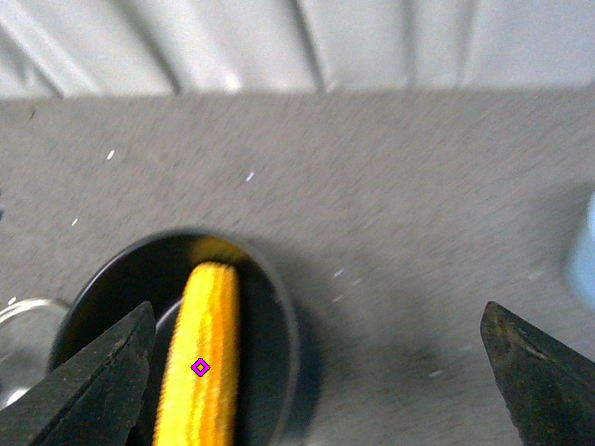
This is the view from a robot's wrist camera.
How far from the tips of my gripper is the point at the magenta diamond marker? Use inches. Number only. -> 8
